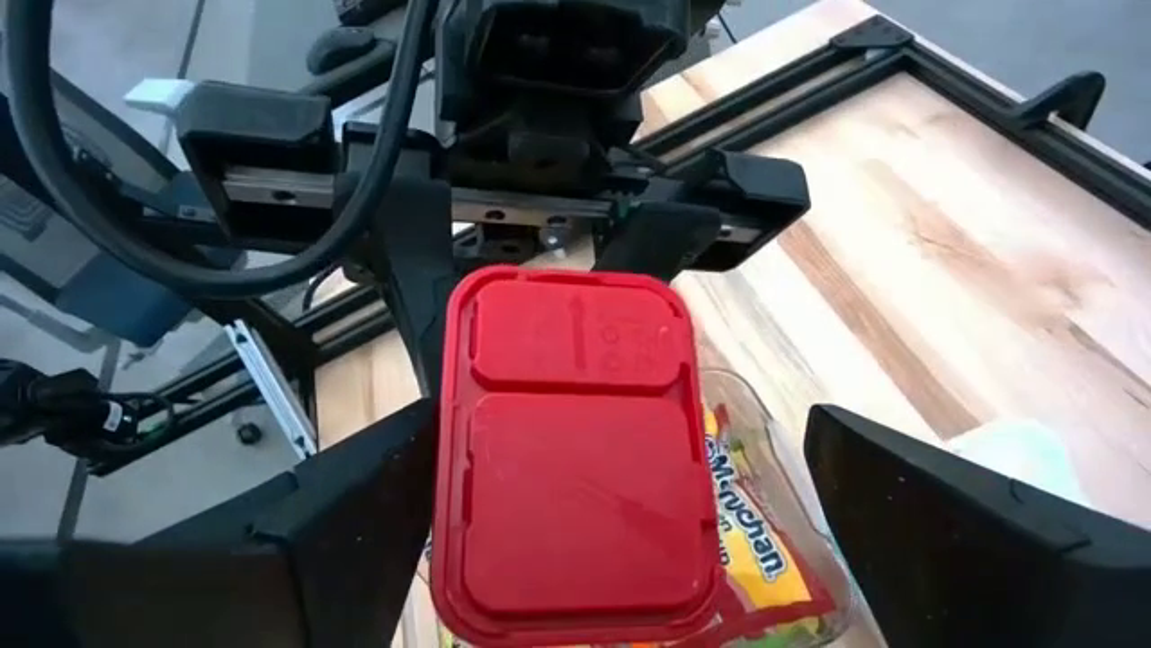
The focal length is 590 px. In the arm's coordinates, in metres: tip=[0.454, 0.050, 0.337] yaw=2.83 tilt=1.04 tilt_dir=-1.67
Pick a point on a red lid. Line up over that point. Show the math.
Red lid: at (567, 449)
Spot straight below the gripper: (632, 426)
Gap right in the image ≈ -0.009 m
Gap up in the image ≈ -0.009 m
Image right, in the arm's axes = (cos(yaw), sin(yaw)) = (cos(2.83), sin(2.83)) = (-0.952, 0.307)
Image up, in the arm's axes = (-sin(yaw), cos(yaw)) = (-0.307, -0.952)
Move = gap right · image right + gap up · image up = -0.009 · (-0.952, 0.307) + (-0.009) · (-0.307, -0.952) = (0.011, 0.006) m
Goal = tip + move = (0.454, 0.050) + (0.011, 0.006) = (0.465, 0.056) m
Length of the move = √(0.011² + 0.006²) = 0.013 m
Lined up to begin with (within 0.02 m)? 0.013 < 0.02, so yes
